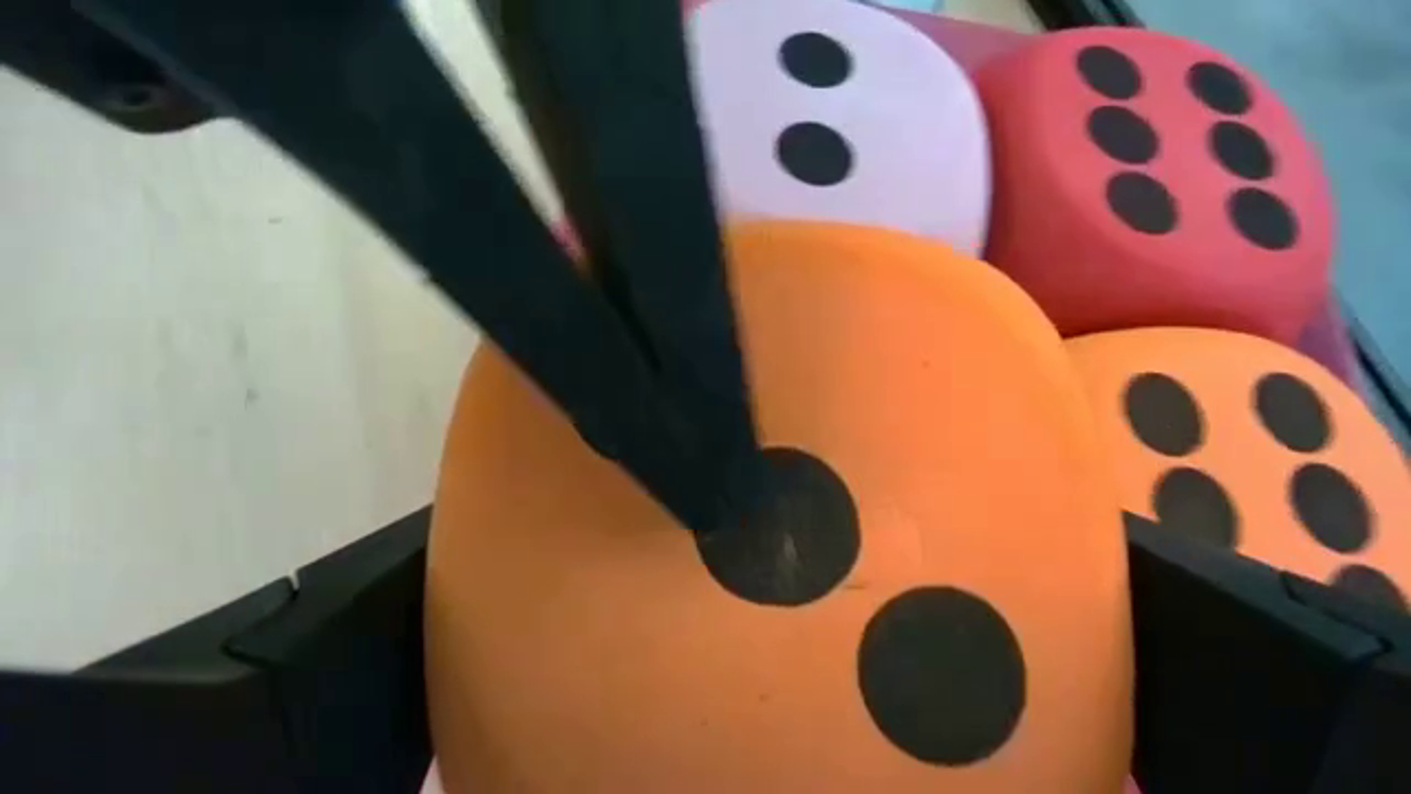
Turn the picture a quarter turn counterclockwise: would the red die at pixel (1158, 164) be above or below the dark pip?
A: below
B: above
B

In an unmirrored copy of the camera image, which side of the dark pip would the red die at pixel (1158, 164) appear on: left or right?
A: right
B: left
A

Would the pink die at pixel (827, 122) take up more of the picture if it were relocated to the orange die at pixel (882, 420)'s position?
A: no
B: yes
B

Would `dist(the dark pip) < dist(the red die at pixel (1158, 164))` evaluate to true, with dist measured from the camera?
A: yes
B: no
A

